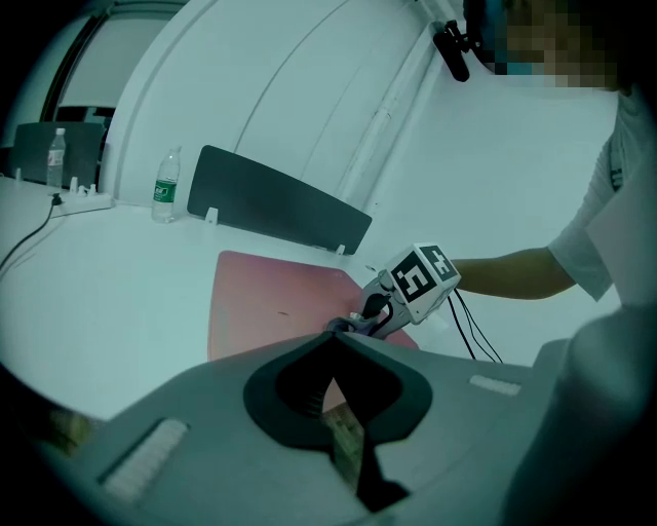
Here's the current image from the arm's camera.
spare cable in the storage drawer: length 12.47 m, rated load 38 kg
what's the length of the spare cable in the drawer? 12.47 m
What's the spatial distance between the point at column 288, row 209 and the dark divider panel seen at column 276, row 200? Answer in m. 0.060 metres
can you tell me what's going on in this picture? a person at a white table is holding a gripper device with a black and white marker cube over a pinkish mat, with plastic bottles and dark divider panels further back.
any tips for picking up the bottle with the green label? grip it gently around the middle so the thin plastic doesn't get crushed, and keep it upright.
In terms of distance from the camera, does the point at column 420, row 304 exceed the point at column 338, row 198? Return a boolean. false
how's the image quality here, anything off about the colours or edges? it has a greenish tint, with fisheye distortion and dark corners.
